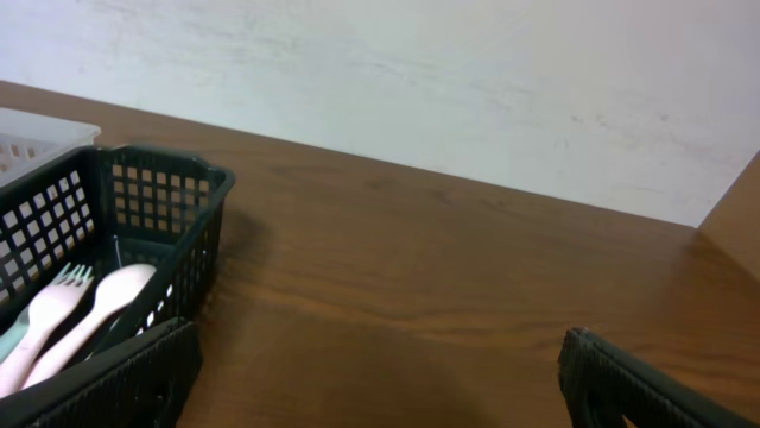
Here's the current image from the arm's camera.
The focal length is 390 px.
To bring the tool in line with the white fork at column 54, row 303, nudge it left.
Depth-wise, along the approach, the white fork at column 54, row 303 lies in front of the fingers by fourteen centimetres.
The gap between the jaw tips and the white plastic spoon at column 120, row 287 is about twenty-seven centimetres.
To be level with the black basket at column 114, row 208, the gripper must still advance twenty-three centimetres.
